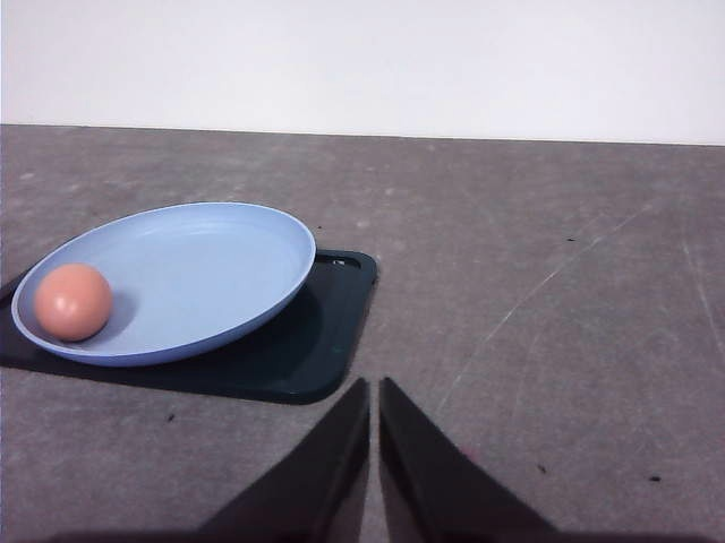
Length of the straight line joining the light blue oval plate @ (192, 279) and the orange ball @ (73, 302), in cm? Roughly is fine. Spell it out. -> Nine centimetres.
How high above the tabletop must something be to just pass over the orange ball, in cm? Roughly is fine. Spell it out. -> Five centimetres.
